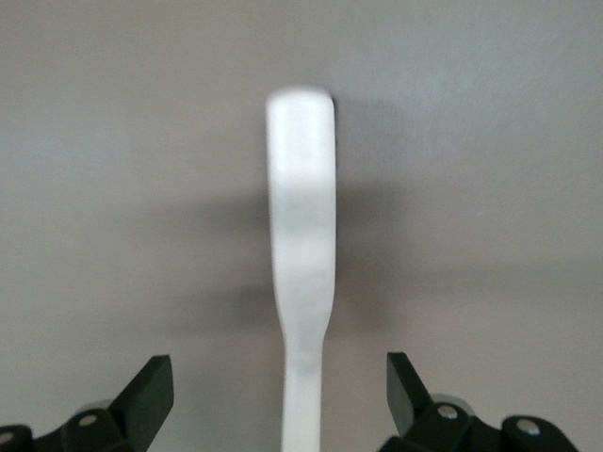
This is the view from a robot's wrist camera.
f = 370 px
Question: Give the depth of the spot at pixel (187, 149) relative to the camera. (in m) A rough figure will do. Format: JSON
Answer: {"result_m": 0.27}

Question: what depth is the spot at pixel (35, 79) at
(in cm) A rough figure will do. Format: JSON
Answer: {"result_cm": 28}

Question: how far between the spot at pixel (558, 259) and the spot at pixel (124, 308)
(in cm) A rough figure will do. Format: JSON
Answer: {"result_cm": 34}

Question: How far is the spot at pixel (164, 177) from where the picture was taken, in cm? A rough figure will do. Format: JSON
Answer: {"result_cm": 28}

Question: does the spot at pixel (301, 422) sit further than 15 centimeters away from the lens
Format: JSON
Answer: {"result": true}

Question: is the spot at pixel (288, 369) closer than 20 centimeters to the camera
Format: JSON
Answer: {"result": false}

